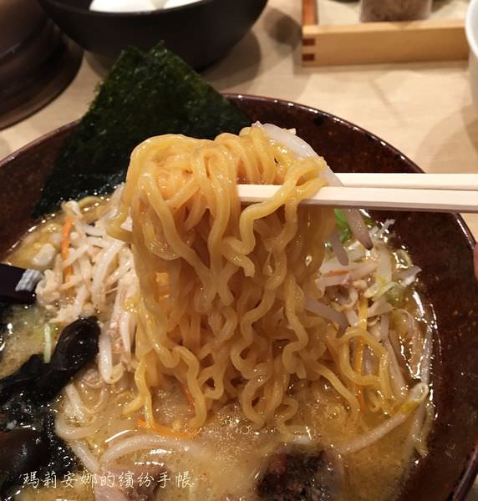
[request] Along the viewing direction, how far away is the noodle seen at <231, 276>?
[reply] 10.3 inches
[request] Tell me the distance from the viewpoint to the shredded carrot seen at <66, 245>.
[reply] 12.9 inches
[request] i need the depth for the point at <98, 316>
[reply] 12.3 inches
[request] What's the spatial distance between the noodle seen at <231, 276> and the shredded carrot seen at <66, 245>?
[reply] 3.8 inches
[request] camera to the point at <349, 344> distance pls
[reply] 11.5 inches
